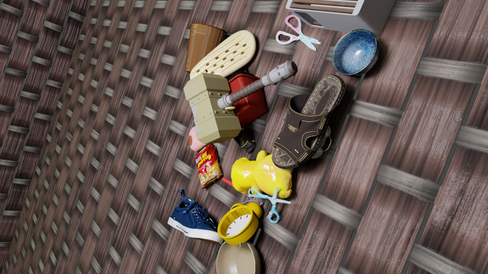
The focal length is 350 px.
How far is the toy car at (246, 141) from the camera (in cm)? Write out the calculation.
Opposite edges: (238, 133), (253, 151)
True span across the view ~ 6.9 cm
Span in the image = sqrt((253 - 238)**2 + (151 - 133)**2) = 23 px
Depth = focal length * true span / span in the image = 350 * 6.9 / 23 = 105.0 cm
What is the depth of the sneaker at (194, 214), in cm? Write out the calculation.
Opposite edges: (177, 203), (221, 243)
True span across the view ~ 18.6 cm
Span in the image = sqrt((221 - 177)**2 + (243 - 203)**2) = 59 px
Depth = focal length * true span / span in the image = 350 * 18.6 / 59 = 110.3 cm
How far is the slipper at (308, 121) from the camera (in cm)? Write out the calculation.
Opposite edges: (327, 74), (284, 168)
True span across the view ~ 25.2 cm
Span in the image = sqrt((327 - 284)**2 + (168 - 74)**2) = 103 px
Depth = focal length * true span / span in the image = 350 * 25.2 / 103 = 85.6 cm
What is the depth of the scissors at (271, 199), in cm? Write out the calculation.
Opposite edges: (249, 188), (277, 222)
True span across the view ~ 11.6 cm
Span in the image = sqrt((277 - 249)**2 + (222 - 188)**2) = 44 px
Depth = focal length * true span / span in the image = 350 * 11.6 / 44 = 92.3 cm
